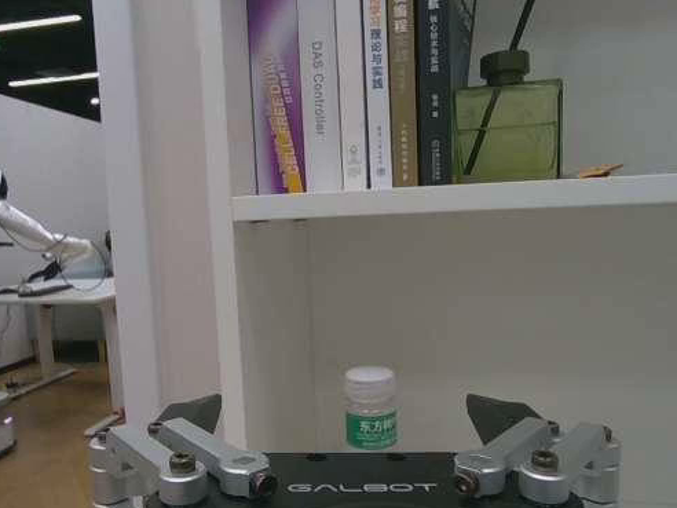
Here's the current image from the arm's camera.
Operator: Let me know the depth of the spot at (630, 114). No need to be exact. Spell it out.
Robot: fifty-six centimetres
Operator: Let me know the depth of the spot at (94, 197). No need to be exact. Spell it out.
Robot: four hundred ninety-three centimetres
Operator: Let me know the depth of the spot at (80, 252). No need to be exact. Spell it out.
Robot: two hundred sixty-nine centimetres
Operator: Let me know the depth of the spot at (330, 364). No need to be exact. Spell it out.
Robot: sixty-three centimetres
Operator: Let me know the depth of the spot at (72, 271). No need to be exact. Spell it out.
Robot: two hundred eighty-eight centimetres
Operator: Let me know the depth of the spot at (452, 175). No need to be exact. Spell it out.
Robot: forty-three centimetres
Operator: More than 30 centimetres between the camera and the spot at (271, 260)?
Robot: yes
